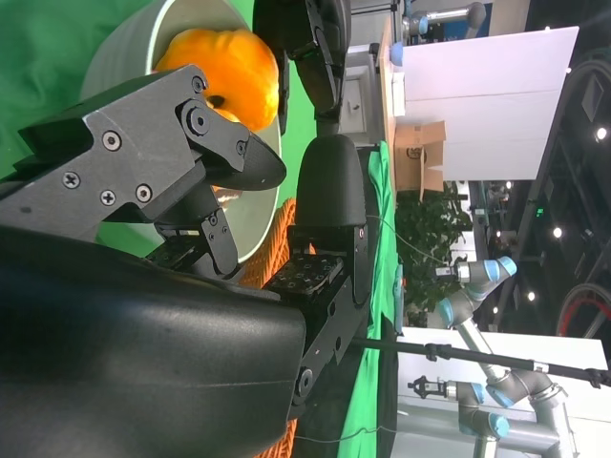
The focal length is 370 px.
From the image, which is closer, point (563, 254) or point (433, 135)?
point (433, 135)

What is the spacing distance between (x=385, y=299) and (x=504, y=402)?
2.340 ft

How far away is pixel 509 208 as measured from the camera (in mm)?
5296

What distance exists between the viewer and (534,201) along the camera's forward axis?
17.255ft

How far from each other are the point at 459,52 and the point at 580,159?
10.927ft

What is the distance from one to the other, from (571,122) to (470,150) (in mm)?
2882

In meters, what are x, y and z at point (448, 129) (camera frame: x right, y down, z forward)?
(0.954, -0.687, 2.563)

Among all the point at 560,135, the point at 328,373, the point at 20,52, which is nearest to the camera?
the point at 20,52

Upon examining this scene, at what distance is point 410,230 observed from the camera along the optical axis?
444.2 centimetres

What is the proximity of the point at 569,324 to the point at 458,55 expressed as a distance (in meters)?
4.345

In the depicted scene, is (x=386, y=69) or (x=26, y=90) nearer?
(x=26, y=90)

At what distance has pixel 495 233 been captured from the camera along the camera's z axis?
5.316 metres

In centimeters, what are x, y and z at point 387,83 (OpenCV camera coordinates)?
(42.9, -81.3, 207.5)

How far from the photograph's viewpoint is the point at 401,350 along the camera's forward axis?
0.927 m

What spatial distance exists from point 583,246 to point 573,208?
565 mm

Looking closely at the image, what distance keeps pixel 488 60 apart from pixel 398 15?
624 millimetres

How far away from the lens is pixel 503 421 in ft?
4.214

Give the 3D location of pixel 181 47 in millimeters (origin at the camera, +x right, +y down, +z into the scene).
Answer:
(-92, -129, 262)

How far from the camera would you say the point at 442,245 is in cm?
456.1

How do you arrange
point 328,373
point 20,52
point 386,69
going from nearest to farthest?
point 20,52
point 328,373
point 386,69

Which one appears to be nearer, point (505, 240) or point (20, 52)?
point (20, 52)

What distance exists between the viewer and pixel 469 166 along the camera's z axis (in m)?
2.753

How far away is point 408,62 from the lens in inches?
89.93
